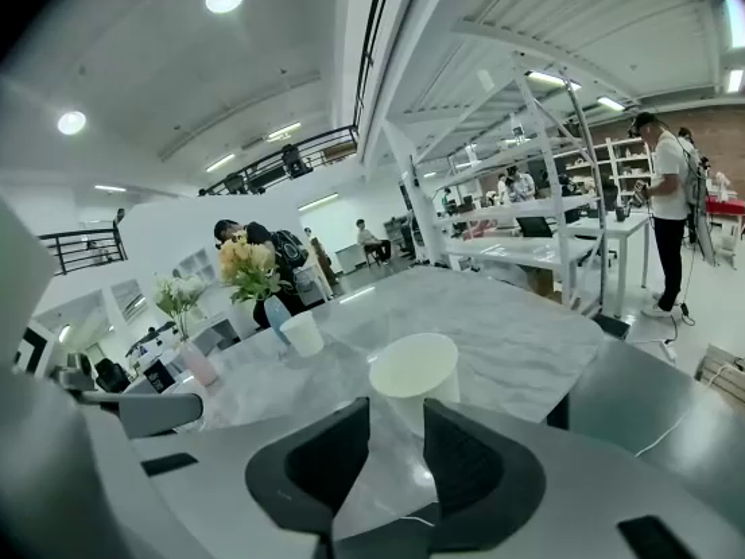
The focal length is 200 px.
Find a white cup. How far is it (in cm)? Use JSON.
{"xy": [416, 371], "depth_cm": 14.6}
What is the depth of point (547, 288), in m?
1.54
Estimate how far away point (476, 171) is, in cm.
151.9
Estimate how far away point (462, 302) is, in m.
0.37
